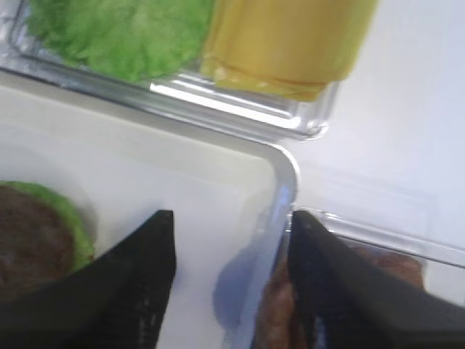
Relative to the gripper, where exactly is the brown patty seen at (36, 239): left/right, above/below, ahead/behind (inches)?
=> For the jaws to reach the brown patty seen at (36, 239), they need to travel 5.0 inches left, 2.5 inches down and 3.7 inches forward.
